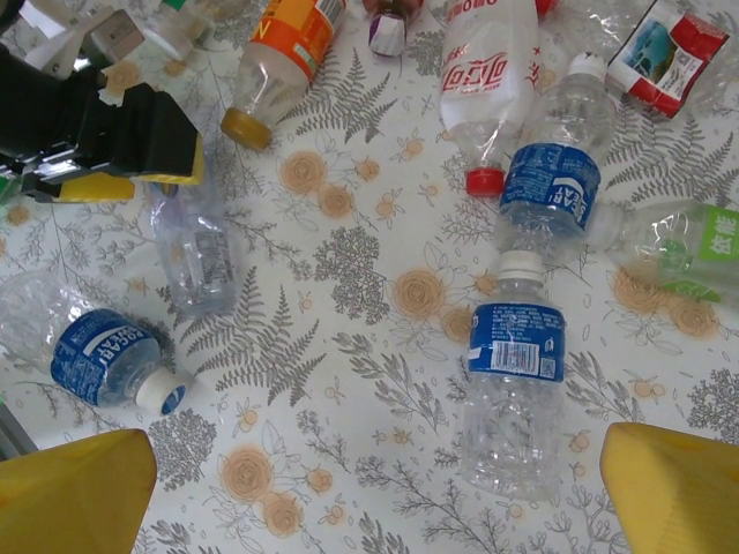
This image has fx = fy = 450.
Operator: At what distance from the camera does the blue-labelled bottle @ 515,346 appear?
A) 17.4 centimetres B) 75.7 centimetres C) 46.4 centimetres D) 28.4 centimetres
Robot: D)
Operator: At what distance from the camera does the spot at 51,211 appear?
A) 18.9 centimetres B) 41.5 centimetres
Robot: B)
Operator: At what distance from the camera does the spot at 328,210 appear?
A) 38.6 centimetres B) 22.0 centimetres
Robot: A)
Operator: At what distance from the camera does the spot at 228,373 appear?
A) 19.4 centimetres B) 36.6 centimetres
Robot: B)
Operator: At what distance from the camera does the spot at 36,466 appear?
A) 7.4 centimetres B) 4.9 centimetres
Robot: A)
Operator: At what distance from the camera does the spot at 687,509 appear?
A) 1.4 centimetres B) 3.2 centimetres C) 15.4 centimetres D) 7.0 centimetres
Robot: D)
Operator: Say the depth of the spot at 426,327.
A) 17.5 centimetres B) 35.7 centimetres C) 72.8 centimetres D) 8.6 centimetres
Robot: B)
